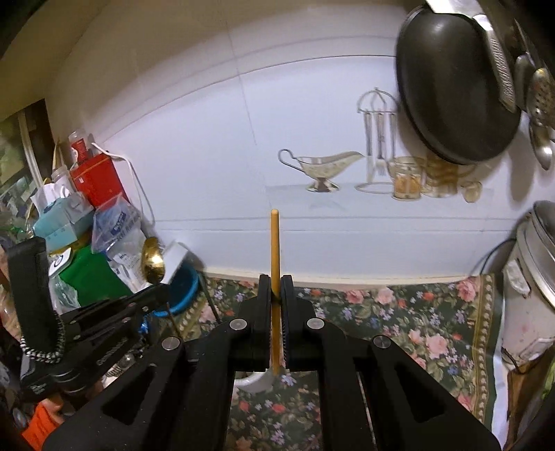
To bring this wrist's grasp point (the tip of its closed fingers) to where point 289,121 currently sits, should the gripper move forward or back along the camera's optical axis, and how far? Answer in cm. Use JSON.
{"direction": "forward", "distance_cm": 16.1}

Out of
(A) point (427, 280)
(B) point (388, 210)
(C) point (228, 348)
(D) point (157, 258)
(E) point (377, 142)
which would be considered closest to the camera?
(C) point (228, 348)

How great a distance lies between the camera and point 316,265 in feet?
1.462

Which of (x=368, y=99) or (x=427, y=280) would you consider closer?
(x=368, y=99)

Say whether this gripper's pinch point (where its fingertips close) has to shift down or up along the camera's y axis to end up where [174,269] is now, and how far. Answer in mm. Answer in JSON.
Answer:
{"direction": "down", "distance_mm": 50}

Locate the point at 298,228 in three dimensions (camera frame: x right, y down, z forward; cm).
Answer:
(5.1, -0.2, 40.3)

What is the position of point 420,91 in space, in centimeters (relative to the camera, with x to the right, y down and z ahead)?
(16.7, -15.3, 15.7)

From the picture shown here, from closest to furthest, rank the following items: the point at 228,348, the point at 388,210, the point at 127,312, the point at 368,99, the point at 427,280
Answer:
the point at 228,348 → the point at 127,312 → the point at 368,99 → the point at 388,210 → the point at 427,280

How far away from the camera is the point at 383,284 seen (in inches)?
15.94

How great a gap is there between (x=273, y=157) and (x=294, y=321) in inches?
11.65

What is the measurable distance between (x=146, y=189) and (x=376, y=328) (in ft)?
2.002

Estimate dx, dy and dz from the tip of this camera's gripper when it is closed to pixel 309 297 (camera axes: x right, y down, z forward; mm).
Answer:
(87, 118, 338)

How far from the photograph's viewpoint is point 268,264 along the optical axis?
48.8 cm

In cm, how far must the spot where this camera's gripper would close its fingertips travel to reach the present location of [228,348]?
6.8

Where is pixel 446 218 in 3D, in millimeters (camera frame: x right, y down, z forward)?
(316, -20, 289)

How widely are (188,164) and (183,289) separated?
0.311m

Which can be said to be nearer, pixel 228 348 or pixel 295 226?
pixel 228 348

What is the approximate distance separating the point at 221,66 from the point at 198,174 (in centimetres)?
21.2

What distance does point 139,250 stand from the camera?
453 mm

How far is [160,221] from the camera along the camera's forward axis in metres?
0.517

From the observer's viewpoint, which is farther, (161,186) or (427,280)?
(161,186)

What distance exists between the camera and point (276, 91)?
0.265 m

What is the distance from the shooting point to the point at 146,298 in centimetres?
16.3

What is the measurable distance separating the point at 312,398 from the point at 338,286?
0.808 feet

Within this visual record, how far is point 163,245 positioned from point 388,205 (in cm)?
58.6

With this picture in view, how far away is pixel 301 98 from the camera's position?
0.863ft

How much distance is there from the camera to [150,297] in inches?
6.57
